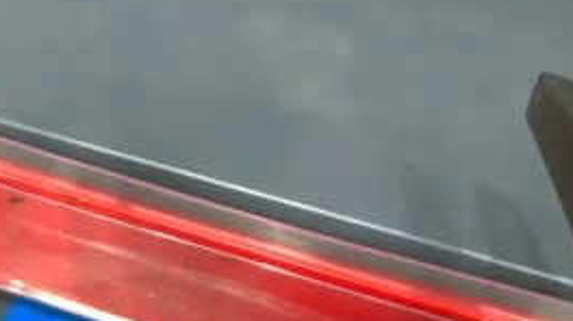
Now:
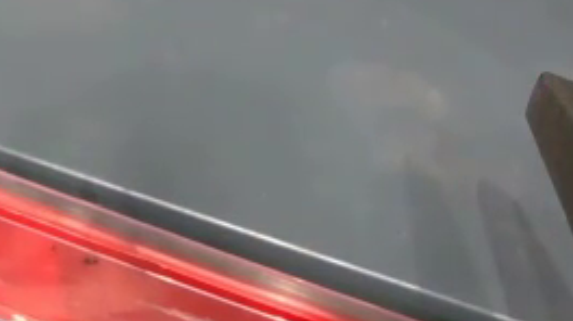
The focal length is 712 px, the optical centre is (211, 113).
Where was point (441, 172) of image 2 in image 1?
[346, 109]
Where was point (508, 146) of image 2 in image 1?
[409, 84]
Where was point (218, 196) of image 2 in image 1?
[139, 137]
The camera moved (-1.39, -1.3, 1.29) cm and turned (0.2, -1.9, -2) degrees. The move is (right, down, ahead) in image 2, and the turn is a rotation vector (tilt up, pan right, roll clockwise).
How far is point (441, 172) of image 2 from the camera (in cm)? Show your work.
Same point in image 1: (346, 109)
Lens distortion: small
Without the rotation = (346, 109) rotated by (-0.2, 1.9, 2) degrees = (371, 117)
Parallax in x = 371 - 441 = -70 px
Pixels from centre = 371 - 211 = 160 px
Depth = (focal length * move right - pixels from centre * move ahead) / parallax = (712 * (-1.39) - 160 * 1.29) / (-70) = (-989.68 - 206.4) / (-70) = -1196.08 / (-70) = 17.1 cm
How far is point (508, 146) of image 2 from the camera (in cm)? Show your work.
Same point in image 1: (409, 84)
Lens distortion: small
Without the rotation = (409, 84) rotated by (-0.2, 1.9, 2) degrees = (436, 94)
Parallax in x = 436 - 508 = -72 px
Pixels from centre = 436 - 211 = 225 px
Depth = (focal length * move right - pixels from centre * move ahead) / parallax = (712 * (-1.39) - 225 * 1.29) / (-72) = (-989.68 - 290.25) / (-72) = -1279.93 / (-72) = 17.8 cm
